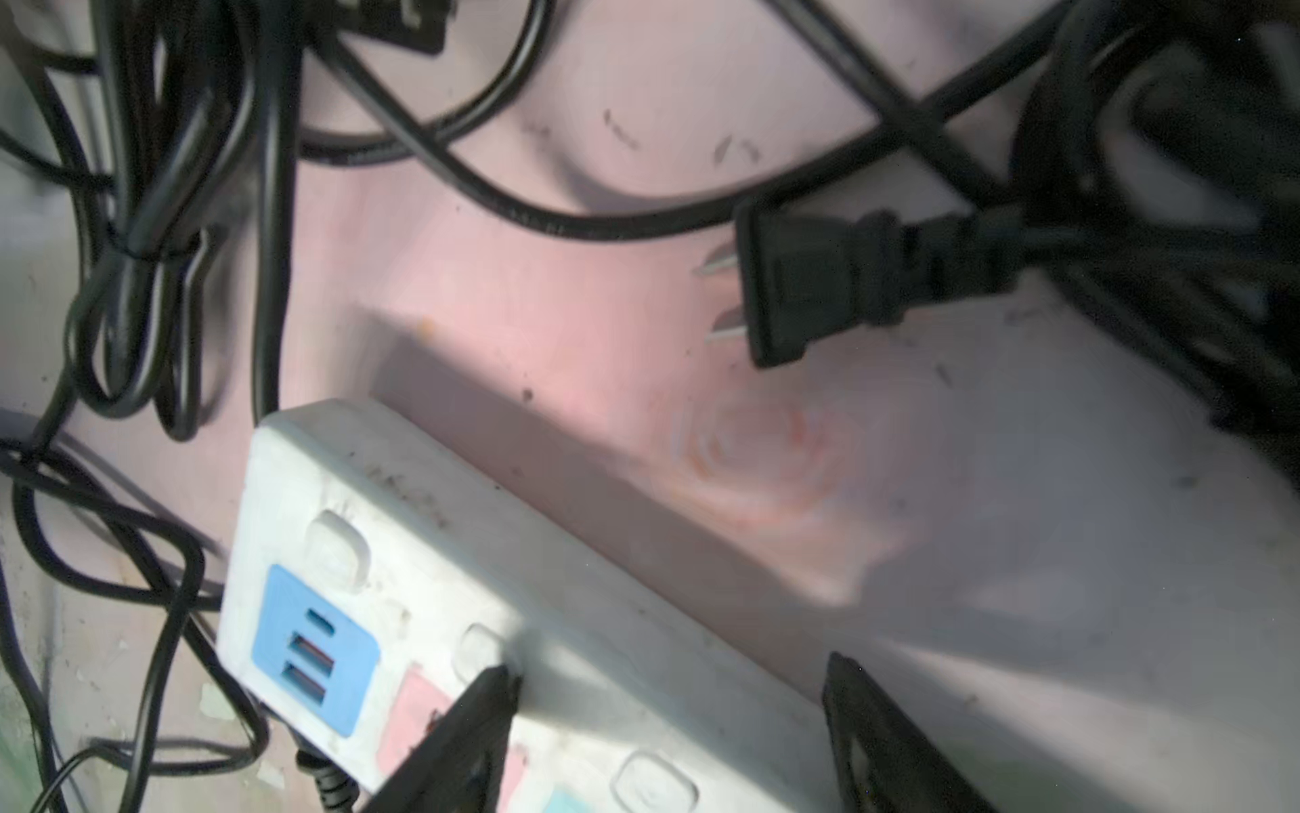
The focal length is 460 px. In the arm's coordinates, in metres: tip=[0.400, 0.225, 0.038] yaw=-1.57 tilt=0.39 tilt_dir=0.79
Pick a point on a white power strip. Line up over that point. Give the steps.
White power strip: pixel (403, 580)
Where the gripper would land: (658, 680)
Gap right in the picture ≈ -0.052 m
Gap up in the picture ≈ 0.019 m
Picture right, in the arm's axes = (cos(yaw), sin(yaw)) = (cos(-1.57), sin(-1.57)) = (0.001, -1.000)
Picture up, in the arm's axes = (-sin(yaw), cos(yaw)) = (1.000, 0.001)
Move = gap right * picture right + gap up * picture up = -0.052 * (0.001, -1.000) + 0.019 * (1.000, 0.001) = (0.019, 0.052) m
Target = tip + move = (0.400, 0.225) + (0.019, 0.052) = (0.419, 0.277) m
Length of the move = sqrt(0.019^2 + 0.052^2) = 0.055 m
Lined up before moving (within 0.02 m)? 0.055 >= 0.02, so no
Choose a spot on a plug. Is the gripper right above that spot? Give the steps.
Plug: pixel (896, 272)
Where the gripper would land: (658, 680)
Gap right in the picture ≈ 0.038 m
Gap up in the picture ≈ 0.076 m
Picture right, in the arm's axes = (cos(yaw), sin(yaw)) = (cos(-1.57), sin(-1.57)) = (0.001, -1.000)
Picture up, in the arm's axes = (-sin(yaw), cos(yaw)) = (1.000, 0.001)
Move = gap right * picture right + gap up * picture up = 0.038 * (0.001, -1.000) + 0.076 * (1.000, 0.001) = (0.076, -0.038) m
Target = tip + move = (0.400, 0.225) + (0.076, -0.038) = (0.476, 0.187) m
Length of the move = sqrt(0.076^2 + (-0.038)^2) = 0.085 m
Lined up (within 0.02 m)? 0.085 >= 0.02, so no
